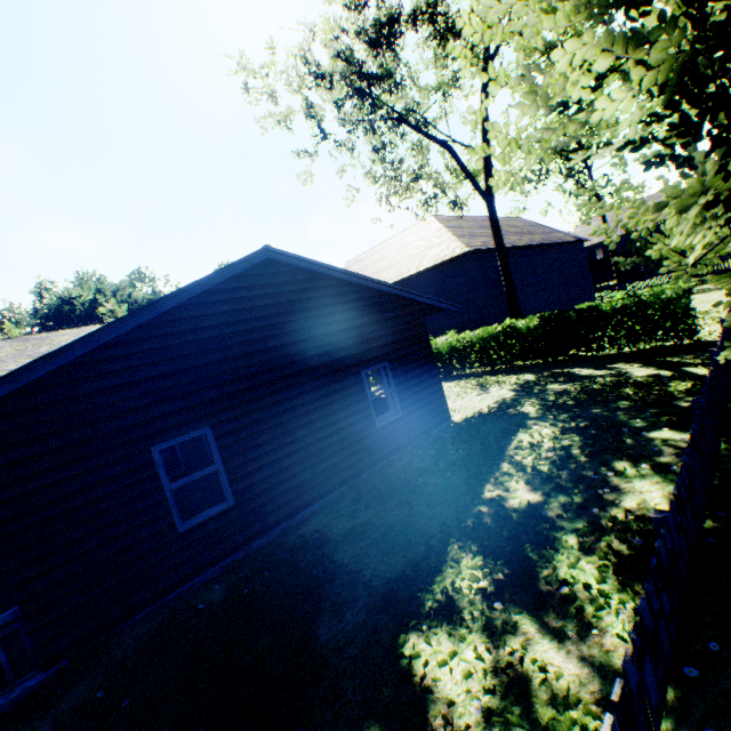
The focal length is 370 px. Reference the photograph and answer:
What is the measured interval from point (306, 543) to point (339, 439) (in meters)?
3.16

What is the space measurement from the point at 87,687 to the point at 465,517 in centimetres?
521

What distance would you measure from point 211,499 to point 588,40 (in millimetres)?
12125

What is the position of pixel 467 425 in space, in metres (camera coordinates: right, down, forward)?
(2.57, 1.51, 9.18)

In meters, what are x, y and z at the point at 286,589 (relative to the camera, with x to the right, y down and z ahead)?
(-1.05, 2.97, 4.83)

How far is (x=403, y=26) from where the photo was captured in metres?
15.6

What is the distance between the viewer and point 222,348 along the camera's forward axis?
7312mm

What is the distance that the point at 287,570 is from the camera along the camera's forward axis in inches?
206

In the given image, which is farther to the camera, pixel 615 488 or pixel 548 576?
pixel 615 488

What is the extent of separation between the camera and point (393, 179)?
1939 centimetres

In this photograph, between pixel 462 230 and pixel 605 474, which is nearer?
pixel 605 474

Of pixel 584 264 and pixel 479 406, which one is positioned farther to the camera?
pixel 584 264

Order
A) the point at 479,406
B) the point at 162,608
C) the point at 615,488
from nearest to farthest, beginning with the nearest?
the point at 615,488
the point at 162,608
the point at 479,406

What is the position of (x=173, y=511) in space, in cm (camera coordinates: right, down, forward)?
(-336, 254, 639)

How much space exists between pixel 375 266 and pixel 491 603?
1092 inches

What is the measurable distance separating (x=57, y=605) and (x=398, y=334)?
8802 mm

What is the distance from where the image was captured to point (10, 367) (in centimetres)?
707

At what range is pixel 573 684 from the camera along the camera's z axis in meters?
2.69

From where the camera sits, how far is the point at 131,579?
5.90 meters

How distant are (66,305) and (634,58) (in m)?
77.0

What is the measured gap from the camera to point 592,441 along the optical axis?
639cm

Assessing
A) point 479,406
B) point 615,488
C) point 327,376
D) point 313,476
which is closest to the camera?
point 615,488

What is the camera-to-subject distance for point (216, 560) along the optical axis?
22.1 feet
